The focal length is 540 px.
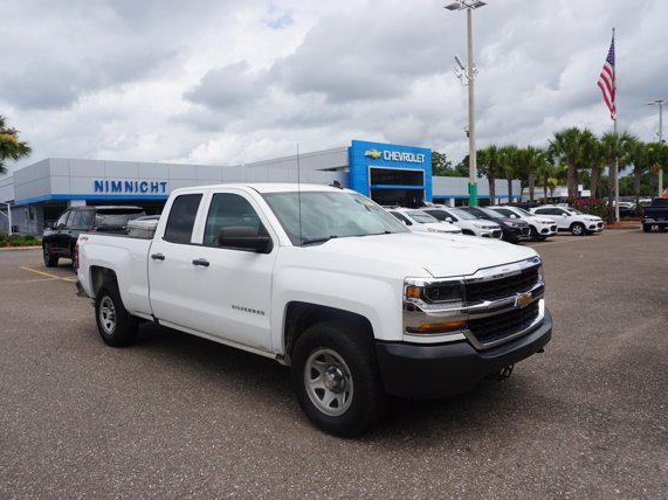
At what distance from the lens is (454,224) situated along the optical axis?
61.8 feet

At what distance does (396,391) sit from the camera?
11.2 feet

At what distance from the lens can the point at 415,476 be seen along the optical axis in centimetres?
323

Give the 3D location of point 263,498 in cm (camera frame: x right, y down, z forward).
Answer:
(-39, 139, 300)

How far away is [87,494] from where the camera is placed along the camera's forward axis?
9.97 ft

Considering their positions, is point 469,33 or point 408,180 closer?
point 469,33

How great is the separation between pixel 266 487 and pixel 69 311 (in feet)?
21.7

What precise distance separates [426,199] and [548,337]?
177 feet

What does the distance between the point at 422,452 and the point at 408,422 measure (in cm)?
47

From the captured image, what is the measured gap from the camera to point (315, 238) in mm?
4193

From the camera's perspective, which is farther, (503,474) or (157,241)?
(157,241)

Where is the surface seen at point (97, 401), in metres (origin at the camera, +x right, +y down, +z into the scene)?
(-1.98, 1.27, 4.47)

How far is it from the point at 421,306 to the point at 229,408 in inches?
75.4

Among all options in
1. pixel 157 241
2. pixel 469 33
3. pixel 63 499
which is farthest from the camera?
pixel 469 33

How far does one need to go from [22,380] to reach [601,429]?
196 inches

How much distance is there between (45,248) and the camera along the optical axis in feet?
51.2

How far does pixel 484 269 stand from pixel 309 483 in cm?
174

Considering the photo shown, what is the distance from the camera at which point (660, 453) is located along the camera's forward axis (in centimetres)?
346

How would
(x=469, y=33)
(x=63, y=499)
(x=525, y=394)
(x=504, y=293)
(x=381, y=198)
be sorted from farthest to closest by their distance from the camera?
(x=381, y=198) → (x=469, y=33) → (x=525, y=394) → (x=504, y=293) → (x=63, y=499)

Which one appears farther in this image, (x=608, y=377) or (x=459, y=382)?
(x=608, y=377)

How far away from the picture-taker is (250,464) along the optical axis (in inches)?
133

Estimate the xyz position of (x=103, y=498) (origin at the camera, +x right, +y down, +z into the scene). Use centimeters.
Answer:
(-130, 140, 301)

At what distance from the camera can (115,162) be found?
35.0 m
